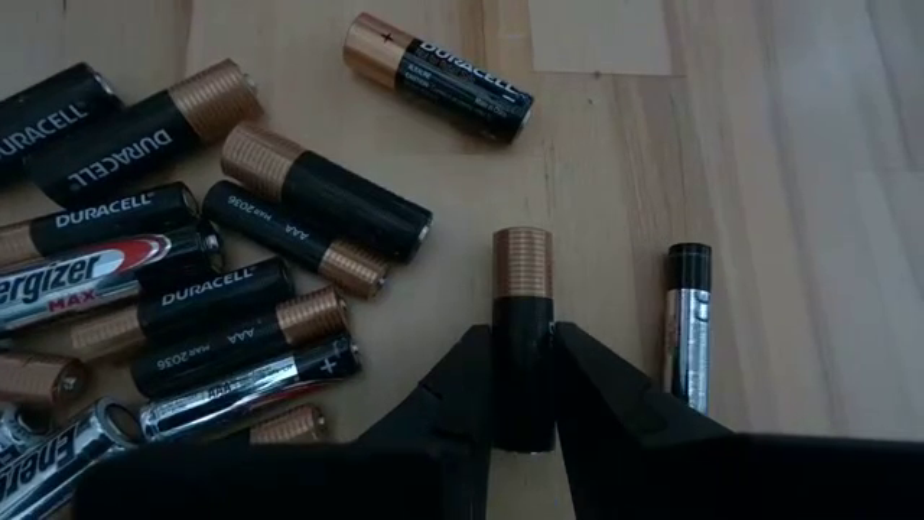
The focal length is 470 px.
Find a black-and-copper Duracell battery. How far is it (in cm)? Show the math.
Pixel: (364, 215)
Endpoints: (224, 144), (420, 243)
Size in the image = √((420 − 224)² + (243 − 144)²) = 220 px
Real size ≈ 4.9 cm
Depth = focal length × real size / size in the image = 470 × 4.9 / 220 = 10.5 cm
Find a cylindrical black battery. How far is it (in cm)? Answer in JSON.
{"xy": [72, 100], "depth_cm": 10.3}
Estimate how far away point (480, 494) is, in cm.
8.2
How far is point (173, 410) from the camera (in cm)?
9.4
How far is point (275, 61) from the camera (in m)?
0.123
